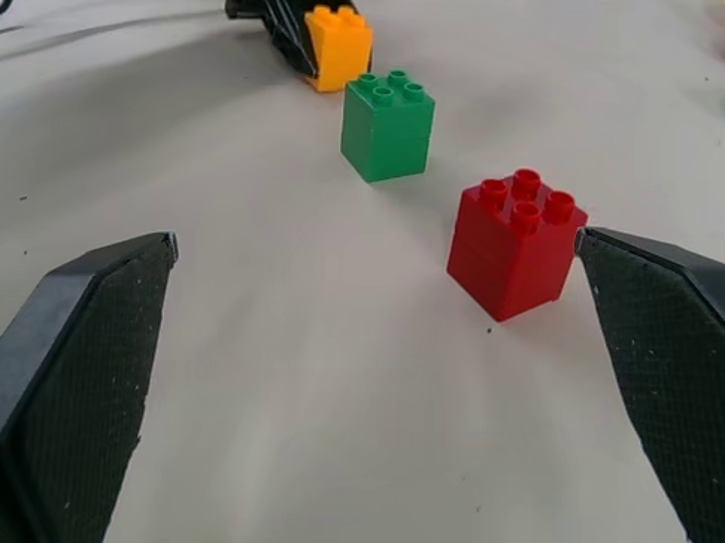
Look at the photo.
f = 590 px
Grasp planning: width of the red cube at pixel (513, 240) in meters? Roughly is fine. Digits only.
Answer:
0.04
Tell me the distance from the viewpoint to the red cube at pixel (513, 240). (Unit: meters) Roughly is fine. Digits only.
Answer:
0.19
